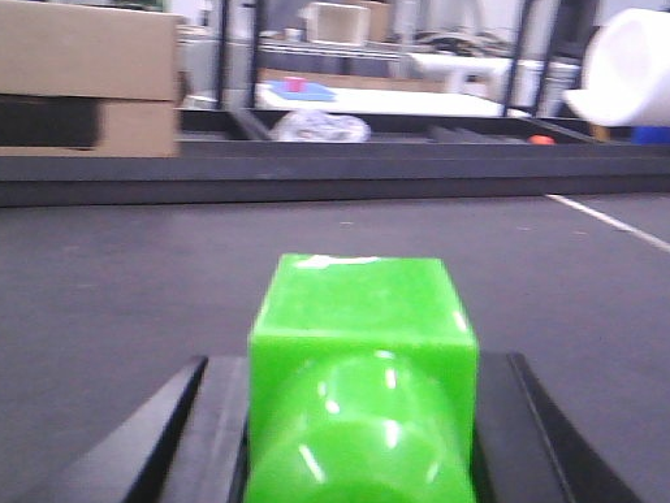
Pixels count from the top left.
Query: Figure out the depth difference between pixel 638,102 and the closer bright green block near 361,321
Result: 167.4 cm
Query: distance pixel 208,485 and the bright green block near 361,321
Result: 3.3 cm
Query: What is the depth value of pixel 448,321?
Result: 10.7 cm
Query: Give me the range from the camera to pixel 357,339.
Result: 10.2 cm
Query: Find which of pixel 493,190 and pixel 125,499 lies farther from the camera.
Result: Pixel 493,190
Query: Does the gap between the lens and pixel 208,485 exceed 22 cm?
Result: No
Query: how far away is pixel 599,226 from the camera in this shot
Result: 108.2 cm
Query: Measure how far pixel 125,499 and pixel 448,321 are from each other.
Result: 5.4 cm
